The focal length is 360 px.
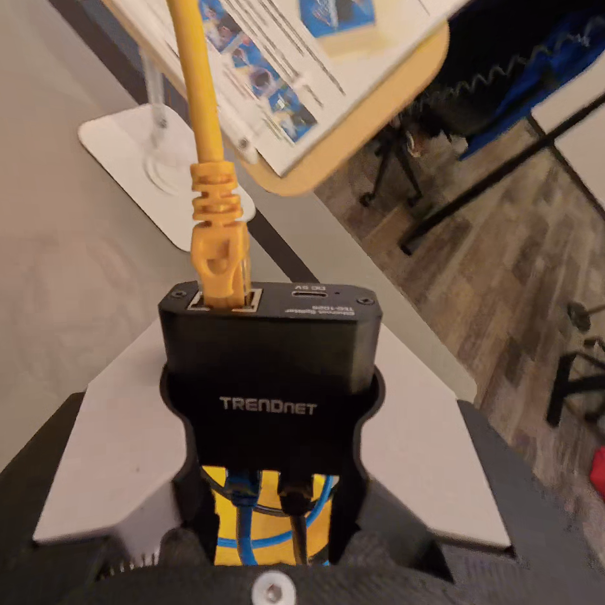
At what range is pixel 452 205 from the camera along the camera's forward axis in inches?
80.30

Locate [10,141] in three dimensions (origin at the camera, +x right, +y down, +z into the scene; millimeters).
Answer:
(-357, -190, 438)

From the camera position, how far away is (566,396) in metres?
2.311

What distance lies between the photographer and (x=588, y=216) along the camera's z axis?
389.7cm

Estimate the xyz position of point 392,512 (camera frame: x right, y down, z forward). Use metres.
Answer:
(0.016, 0.039, 0.063)

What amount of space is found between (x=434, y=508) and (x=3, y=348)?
0.428m

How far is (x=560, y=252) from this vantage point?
3.189m

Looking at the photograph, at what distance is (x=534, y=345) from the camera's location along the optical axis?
2.368 meters

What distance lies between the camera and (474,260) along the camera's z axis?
2.401 m

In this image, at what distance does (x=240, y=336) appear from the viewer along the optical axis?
8.9cm

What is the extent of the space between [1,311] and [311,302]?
16.06 inches

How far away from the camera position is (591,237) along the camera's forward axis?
370.7 cm

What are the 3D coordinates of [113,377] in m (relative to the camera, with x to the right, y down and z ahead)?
(-0.050, 0.021, 0.089)

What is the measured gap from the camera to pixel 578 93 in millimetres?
3669

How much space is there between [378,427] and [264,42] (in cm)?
43.0
